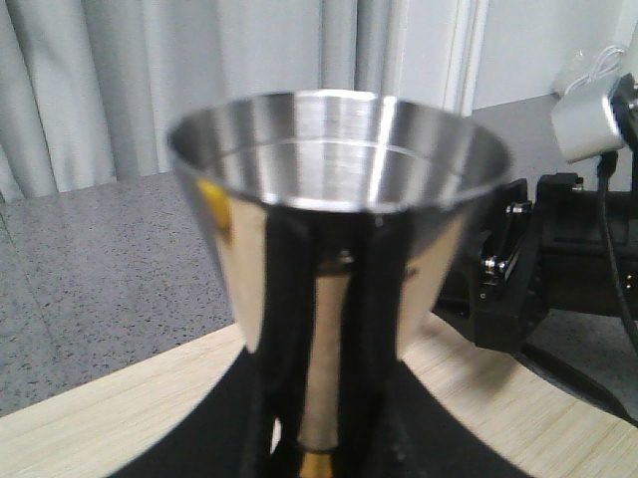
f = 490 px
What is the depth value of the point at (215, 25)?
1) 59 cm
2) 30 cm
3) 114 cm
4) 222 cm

1)

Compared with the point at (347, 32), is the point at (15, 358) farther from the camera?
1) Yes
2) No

2)

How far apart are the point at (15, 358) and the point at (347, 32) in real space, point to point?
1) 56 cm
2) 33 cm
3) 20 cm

1)

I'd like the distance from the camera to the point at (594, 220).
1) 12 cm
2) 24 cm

2)

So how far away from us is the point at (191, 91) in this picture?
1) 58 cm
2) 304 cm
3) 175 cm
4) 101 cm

1)

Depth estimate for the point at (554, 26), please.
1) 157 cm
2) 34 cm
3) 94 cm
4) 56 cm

3)

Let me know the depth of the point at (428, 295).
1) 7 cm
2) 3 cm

1)

